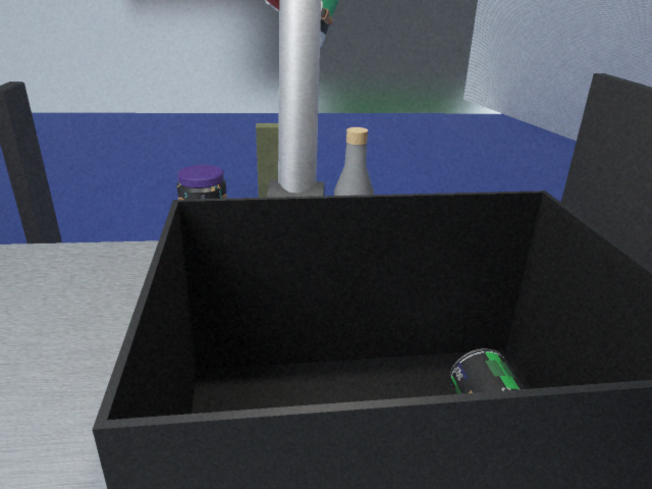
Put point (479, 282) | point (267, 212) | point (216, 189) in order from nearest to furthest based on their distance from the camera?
point (267, 212)
point (479, 282)
point (216, 189)

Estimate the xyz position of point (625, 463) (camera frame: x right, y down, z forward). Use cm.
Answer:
(18.8, 13.7, 32.4)

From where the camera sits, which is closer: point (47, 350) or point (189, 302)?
point (189, 302)

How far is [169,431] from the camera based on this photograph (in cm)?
26.4

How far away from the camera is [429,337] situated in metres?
0.64

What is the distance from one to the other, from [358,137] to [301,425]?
51.7 centimetres

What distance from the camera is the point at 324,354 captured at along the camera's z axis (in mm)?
630

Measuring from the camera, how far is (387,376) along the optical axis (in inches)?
24.20

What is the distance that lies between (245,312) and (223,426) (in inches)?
12.72

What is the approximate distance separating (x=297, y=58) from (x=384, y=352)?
1.316ft

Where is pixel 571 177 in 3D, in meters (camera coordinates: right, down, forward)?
(0.447, -0.122, 0.942)

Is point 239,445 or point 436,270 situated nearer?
point 239,445

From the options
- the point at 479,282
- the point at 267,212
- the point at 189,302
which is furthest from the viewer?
the point at 479,282

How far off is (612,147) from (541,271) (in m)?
0.38

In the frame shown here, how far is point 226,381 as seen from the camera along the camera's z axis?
1.969 ft

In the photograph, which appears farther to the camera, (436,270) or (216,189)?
(216,189)

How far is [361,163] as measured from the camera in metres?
0.74

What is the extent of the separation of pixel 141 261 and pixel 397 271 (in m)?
0.47

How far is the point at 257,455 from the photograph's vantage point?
0.28m

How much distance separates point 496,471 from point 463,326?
33.4 centimetres

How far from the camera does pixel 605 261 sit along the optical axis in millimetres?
466

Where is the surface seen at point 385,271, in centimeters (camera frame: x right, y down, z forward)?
(6.8, 3.1, 58.6)

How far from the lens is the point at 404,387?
599mm
